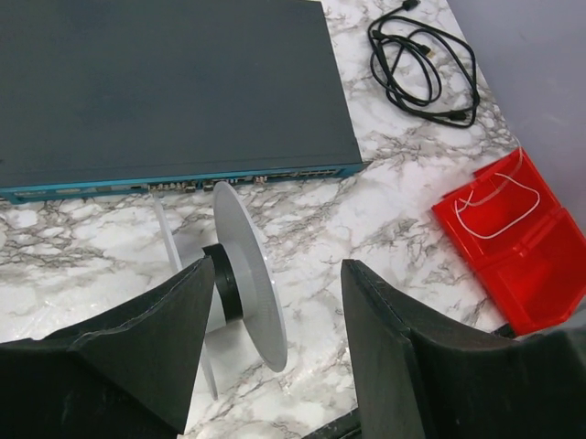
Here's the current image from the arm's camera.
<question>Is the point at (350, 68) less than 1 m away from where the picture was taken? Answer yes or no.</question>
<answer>yes</answer>
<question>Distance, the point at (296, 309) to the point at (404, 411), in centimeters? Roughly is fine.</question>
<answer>around 42 cm</answer>
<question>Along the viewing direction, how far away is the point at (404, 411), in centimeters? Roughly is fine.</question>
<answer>around 7 cm</answer>
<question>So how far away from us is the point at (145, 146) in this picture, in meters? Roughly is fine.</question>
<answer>around 0.43 m</answer>
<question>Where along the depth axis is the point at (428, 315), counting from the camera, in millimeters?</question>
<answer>around 90 mm</answer>
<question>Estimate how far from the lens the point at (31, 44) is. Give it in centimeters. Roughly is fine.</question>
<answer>around 42 cm</answer>
